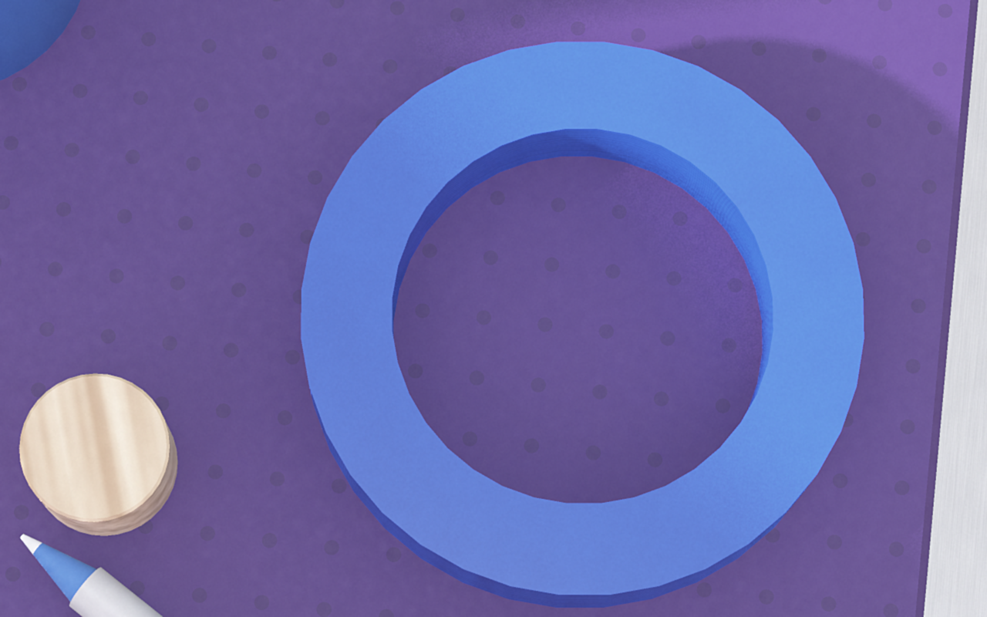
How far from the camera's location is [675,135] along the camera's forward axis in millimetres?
698

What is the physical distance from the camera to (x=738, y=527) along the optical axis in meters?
0.683

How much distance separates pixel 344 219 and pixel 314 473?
0.054 meters

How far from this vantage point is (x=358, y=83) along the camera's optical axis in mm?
724

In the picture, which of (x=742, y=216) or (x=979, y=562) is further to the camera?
(x=979, y=562)

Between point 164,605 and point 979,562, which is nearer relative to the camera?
point 164,605

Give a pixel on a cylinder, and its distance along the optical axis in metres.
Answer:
(99, 454), 0.686 metres

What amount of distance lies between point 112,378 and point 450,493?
7.1 centimetres

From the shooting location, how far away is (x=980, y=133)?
4.623 feet

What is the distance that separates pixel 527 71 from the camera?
0.700 metres

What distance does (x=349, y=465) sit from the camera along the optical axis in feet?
2.246

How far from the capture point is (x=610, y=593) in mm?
681

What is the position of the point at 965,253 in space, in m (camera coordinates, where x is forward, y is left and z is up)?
(1.400, -0.190, 0.022)

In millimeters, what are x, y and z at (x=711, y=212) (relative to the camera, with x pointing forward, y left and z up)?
(719, -45, 20)

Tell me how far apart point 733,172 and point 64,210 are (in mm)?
139

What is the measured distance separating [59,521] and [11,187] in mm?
70

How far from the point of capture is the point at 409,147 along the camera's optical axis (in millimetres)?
697
